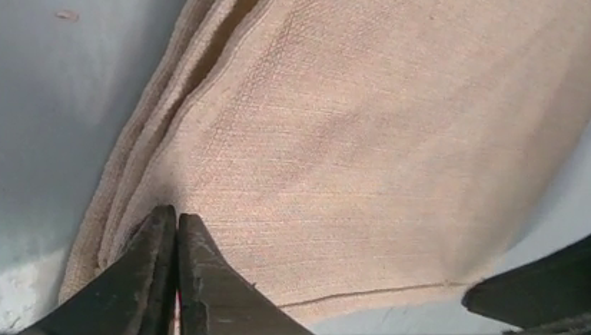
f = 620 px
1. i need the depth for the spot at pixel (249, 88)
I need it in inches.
5.7 in
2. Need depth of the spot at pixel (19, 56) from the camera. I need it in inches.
4.0 in
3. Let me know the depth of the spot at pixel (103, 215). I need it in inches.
5.3 in
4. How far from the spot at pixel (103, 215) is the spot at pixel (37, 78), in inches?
1.5 in
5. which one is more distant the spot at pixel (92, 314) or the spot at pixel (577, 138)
the spot at pixel (577, 138)
